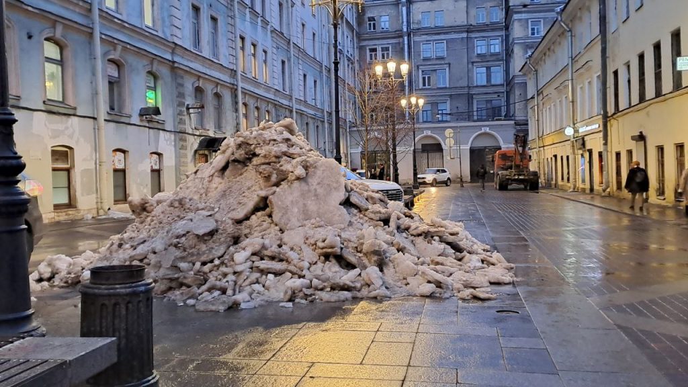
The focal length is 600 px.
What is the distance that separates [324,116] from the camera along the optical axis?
152 feet

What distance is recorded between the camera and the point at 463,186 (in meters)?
48.1

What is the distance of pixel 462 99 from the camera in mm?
59969

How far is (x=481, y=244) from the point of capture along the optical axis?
32.1 ft

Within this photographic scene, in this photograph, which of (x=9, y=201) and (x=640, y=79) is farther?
(x=640, y=79)

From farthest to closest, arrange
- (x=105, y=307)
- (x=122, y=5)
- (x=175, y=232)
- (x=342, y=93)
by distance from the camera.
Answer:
(x=342, y=93)
(x=122, y=5)
(x=175, y=232)
(x=105, y=307)

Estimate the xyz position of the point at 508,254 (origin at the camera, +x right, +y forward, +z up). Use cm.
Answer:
(276, 1004, -102)

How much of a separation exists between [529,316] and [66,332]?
4.42 m

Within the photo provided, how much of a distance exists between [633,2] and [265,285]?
21249 mm

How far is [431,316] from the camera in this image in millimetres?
5859

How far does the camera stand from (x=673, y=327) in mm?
5312

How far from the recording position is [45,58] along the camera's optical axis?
17984 millimetres

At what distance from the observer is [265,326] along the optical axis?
18.5 ft

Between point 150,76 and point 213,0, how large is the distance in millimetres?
6779

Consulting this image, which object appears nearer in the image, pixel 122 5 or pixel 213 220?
pixel 213 220

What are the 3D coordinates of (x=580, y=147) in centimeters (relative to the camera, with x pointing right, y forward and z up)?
(1240, 3131, 242)

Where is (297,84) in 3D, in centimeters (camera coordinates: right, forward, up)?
(-318, 4059, 743)

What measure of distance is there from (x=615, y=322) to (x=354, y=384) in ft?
9.44

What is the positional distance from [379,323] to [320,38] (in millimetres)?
42201

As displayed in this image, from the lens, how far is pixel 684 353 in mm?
4555

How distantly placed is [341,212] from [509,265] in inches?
98.6

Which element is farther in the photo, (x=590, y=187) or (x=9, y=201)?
(x=590, y=187)

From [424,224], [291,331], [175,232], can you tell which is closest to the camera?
[291,331]
